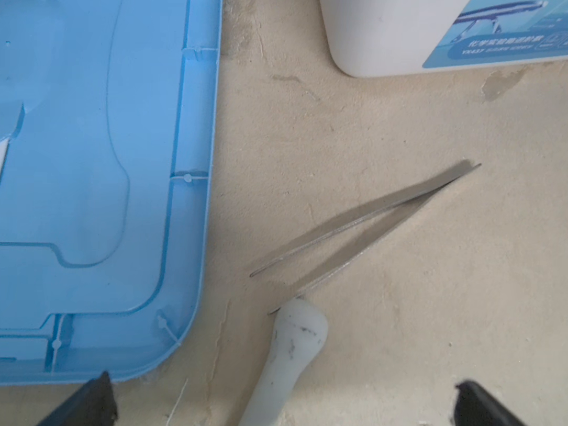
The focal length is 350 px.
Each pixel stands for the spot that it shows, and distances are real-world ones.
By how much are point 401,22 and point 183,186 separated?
0.434 feet

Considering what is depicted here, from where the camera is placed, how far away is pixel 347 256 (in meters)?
0.19

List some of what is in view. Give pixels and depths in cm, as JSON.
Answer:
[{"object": "thin tweezers", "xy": [433, 185], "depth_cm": 20.0}, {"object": "white pestle", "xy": [272, 399], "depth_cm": 15.7}]

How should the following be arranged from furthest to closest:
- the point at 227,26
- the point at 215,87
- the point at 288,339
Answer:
the point at 227,26, the point at 215,87, the point at 288,339

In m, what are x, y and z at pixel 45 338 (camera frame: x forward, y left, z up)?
(0.169, 0.114, -0.056)

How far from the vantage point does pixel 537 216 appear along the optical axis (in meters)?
0.20

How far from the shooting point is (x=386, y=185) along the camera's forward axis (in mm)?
200

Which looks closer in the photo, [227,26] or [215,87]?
[215,87]

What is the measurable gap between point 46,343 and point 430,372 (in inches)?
7.32

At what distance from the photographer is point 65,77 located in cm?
20.2

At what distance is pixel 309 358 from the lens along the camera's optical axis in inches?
6.28

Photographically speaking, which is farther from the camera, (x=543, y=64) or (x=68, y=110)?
(x=543, y=64)

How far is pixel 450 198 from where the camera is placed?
7.84 inches

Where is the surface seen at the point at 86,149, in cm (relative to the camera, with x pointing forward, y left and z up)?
(19.2, 10.9, 3.3)

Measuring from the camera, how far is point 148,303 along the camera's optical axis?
6.93 inches

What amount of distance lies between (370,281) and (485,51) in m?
0.13

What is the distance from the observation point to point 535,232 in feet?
0.64

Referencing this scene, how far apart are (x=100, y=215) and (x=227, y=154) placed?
0.07 meters
